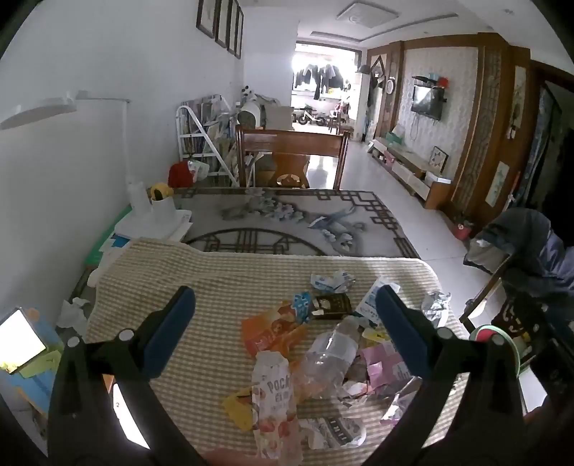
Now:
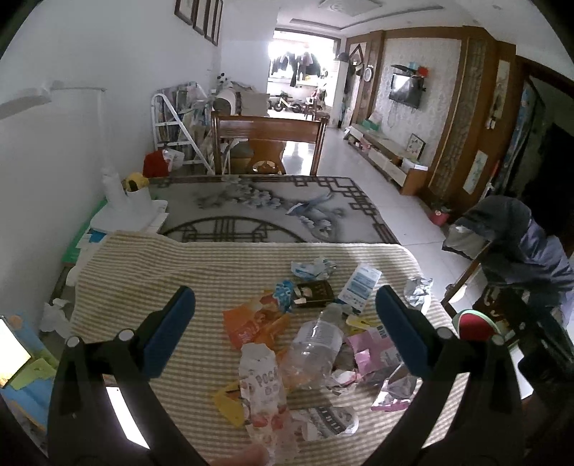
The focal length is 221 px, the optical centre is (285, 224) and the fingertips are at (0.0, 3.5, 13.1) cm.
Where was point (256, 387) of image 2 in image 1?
[266, 393]
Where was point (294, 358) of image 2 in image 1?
[307, 368]
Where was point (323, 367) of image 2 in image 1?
[334, 378]
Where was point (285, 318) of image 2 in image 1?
[301, 329]
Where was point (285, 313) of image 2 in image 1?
[302, 324]
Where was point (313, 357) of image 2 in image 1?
[325, 367]
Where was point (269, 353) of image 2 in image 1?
[282, 360]
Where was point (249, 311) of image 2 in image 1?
[267, 320]
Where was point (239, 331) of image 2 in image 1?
[255, 339]
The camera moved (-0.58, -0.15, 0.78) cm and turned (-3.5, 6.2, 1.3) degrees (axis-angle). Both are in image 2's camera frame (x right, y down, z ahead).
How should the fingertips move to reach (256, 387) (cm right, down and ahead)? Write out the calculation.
Match in image 1: (266, 393)
Lens distortion: too large to triangulate
Depth by eye ~ 17.6 cm
Right of the camera ~ -2.9 cm
Down from the camera ~ 16.3 cm
Offset = (right, down, depth) - fingertips = (-2.9, 16.3, 17.6) - (0.0, 3.5, 13.1) = (-2.9, 12.8, 4.5) cm
Between the fingers? no
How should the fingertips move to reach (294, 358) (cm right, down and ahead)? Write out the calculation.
Match in image 1: (307, 368)
Lens distortion: too large to triangulate
Depth by eye ~ 23.6 cm
Right of the camera ~ 1.1 cm
Down from the camera ~ 16.6 cm
Offset = (right, down, depth) - fingertips = (1.1, 16.6, 23.6) - (0.0, 3.5, 13.1) = (1.1, 13.1, 10.5) cm
Between the fingers? no
